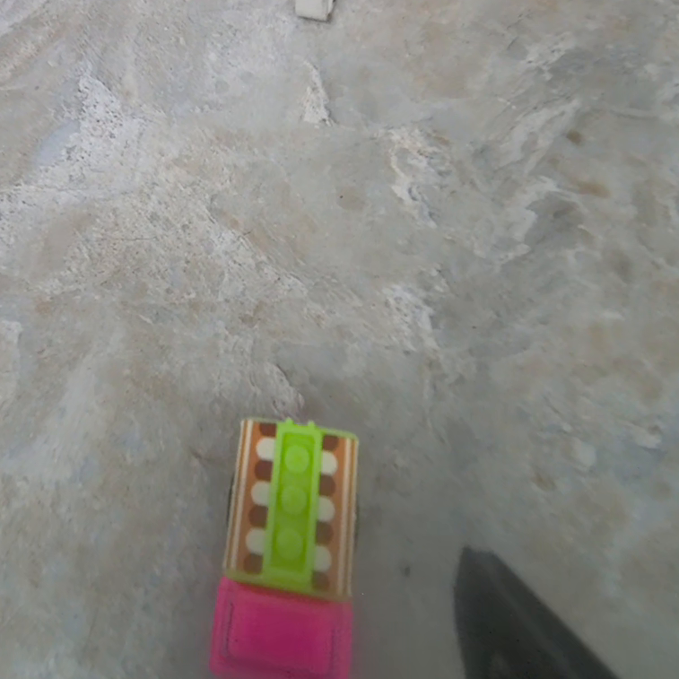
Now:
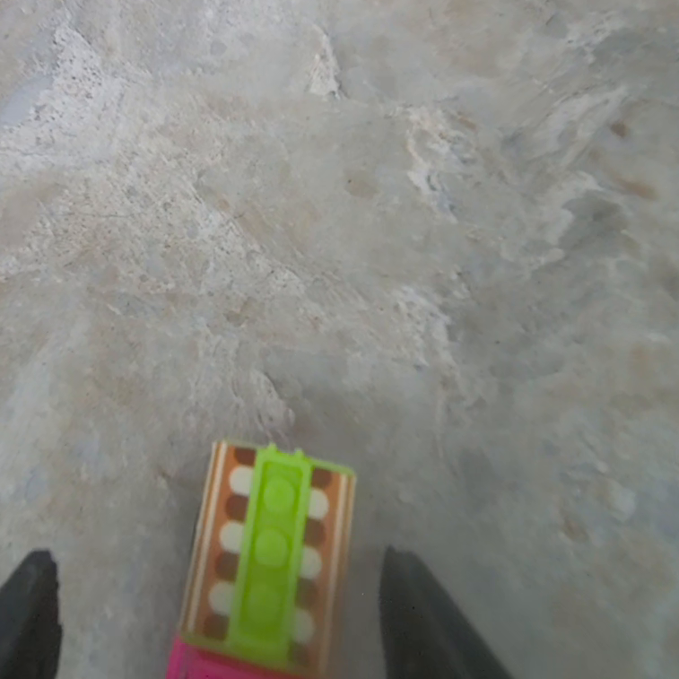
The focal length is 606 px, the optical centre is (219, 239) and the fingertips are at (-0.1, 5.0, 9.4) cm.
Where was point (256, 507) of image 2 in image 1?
[279, 468]
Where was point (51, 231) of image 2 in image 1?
[87, 255]
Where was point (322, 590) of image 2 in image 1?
[336, 530]
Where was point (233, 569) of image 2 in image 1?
[264, 517]
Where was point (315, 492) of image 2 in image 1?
[326, 454]
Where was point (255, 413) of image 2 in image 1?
[269, 400]
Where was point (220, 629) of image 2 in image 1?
[256, 565]
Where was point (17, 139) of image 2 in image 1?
[52, 177]
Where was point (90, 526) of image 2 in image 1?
[136, 500]
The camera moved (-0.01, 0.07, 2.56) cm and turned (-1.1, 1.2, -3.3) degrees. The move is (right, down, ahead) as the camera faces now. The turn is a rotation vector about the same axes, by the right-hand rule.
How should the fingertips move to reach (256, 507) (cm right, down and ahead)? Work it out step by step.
Match in image 1: (279, 468)
Lens distortion: small
Without the rotation = (279, 468) rotated by (1.1, -1.2, 3.3) degrees = (253, 457)
Shift in y = 457 - 507 = -50 px
Pixels from centre = 457 - 239 = 218 px
Depth = (focal length * move down - pixels from centre * move ahead) / shift = (606 * 0.07 - 218 * 2.56) / (-50) = (42.42 - 558.08) / (-50) = -515.66 / (-50) = 10.3 cm
Right of the camera: about 0.6 cm
Down from the camera: about 4.3 cm
Offset = (right, down, depth) - fingertips = (0.6, 4.3, 10.3) - (-0.1, 5.0, 9.4) = (0.7, -0.7, 0.9) cm
Is that point where the fingertips would close? maybe
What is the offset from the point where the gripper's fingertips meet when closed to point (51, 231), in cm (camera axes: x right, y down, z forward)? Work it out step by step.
Match in image 1: (87, 255)
Lens distortion: small
Without the rotation = (87, 255) rotated by (1.1, -1.2, 3.3) degrees = (73, 235)
Shift in x = 73 - 51 = 22 px
Pixels from centre = 73 - 219 = -146 px
Depth = (focal length * move right - pixels from centre * move ahead) / shift = (606 * (-0.01) - (-146) * 2.56) / 22 = (-6.06 - (-373.76)) / 22 = 367.7 / 22 = 16.7 cm
Right of the camera = (x - centre x) * depth / focal length = (51 - 219) * 16.7 / 606 = -4.6 cm
Down from the camera = (y - centre y) * depth / focal length = (231 - 239) * 16.7 / 606 = -0.2 cm
Offset = (right, down, depth) - fingertips = (-4.6, -0.2, 16.7) - (-0.1, 5.0, 9.4) = (-4.5, -5.2, 7.3) cm
Is that point where the fingertips would close? no
